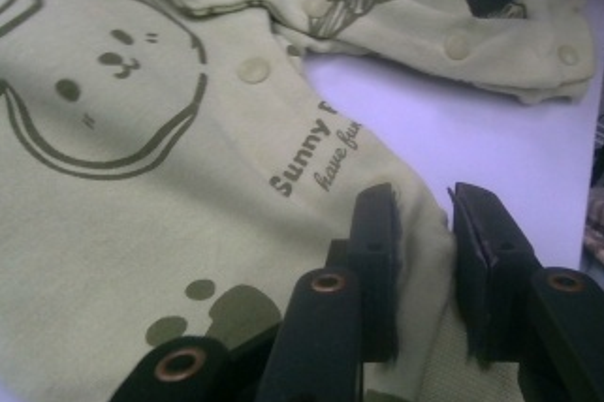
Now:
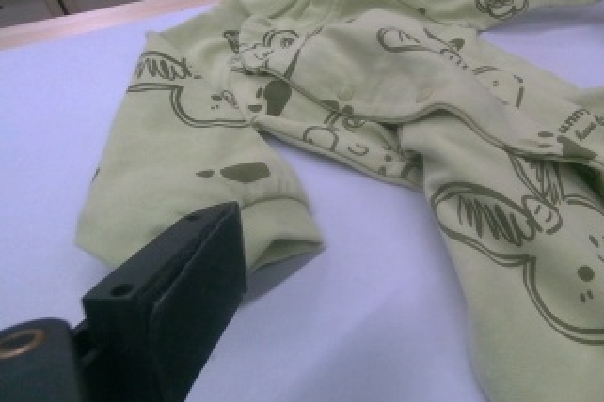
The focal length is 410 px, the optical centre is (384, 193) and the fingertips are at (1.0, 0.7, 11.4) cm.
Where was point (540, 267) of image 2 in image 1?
[22, 95]
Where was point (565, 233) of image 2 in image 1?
[45, 24]
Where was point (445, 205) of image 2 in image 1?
out of view
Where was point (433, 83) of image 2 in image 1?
out of view
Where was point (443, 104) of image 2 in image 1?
out of view
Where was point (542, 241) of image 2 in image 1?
out of view
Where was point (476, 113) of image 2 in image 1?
out of view
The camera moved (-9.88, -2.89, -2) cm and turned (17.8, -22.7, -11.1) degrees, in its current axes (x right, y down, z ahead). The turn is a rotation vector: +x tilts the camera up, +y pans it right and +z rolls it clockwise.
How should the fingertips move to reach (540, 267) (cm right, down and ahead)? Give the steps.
Match in image 1: (22, 95)
Lens distortion: small
Without the rotation = (22, 95) rotated by (-17.8, 22.7, 11.1) degrees = (260, 193)
Disparity in x = 260 − 540 = -280 px
Pixels from centre = 260 − 384 = -124 px
Depth = (focal length × move right − pixels from centre × move ahead) ÷ disparity = (410 × (-9.88) − (-124) × (-2)) ÷ (-280) = (-4050.8 − 248) ÷ (-280) = -4298.8 ÷ (-280) = 15.4 cm
Right of the camera = (x − centre x) × depth ÷ focal length = (540 − 384) × 15.4 ÷ 410 = 5.9 cm
Down from the camera = (y − centre y) × depth ÷ focal length = (267 − 193) × 15.4 ÷ 410 = 2.8 cm
Offset = (right, down, depth) − fingertips = (5.9, 2.8, 15.4) − (1.0, 0.7, 11.4) = (4.9, 2.1, 4.0) cm
Is that point where the fingertips would close? no
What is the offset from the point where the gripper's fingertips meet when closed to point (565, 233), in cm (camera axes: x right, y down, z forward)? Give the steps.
Match in image 1: (45, 24)
Lens distortion: small
Without the rotation = (45, 24) rotated by (-17.8, 22.7, 11.1) degrees = (291, 145)
Disparity in x = 291 − 565 = -274 px
Pixels from centre = 291 − 384 = -93 px
Depth = (focal length × move right − pixels from centre × move ahead) ÷ disparity = (410 × (-9.88) − (-93) × (-2)) ÷ (-274) = (-4050.8 − 186) ÷ (-274) = -4236.8 ÷ (-274) = 15.5 cm
Right of the camera = (x − centre x) × depth ÷ focal length = (565 − 384) × 15.5 ÷ 410 = 6.8 cm
Down from the camera = (y − centre y) × depth ÷ focal length = (233 − 193) × 15.5 ÷ 410 = 1.5 cm
Offset = (right, down, depth) − fingertips = (6.8, 1.5, 15.5) − (1.0, 0.7, 11.4) = (5.8, 0.8, 4.1) cm
Is that point where the fingertips would close? no
